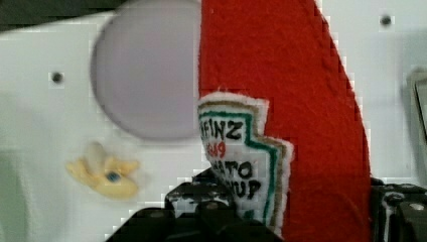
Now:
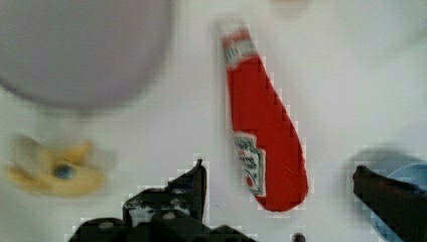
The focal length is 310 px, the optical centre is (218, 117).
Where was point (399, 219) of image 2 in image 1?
on the gripper
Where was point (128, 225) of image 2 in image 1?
on the gripper
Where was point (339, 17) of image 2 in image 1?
out of view
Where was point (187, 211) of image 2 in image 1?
on the gripper
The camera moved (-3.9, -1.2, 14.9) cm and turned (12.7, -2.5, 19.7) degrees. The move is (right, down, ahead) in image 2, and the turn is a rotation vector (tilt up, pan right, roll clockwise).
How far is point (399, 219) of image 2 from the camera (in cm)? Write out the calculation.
In image 1: it moves with the camera, so can't triangulate
Depth ≈ 13.2 cm
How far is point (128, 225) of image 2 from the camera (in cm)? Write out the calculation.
In image 1: it moves with the camera, so can't triangulate
Depth ≈ 9.7 cm
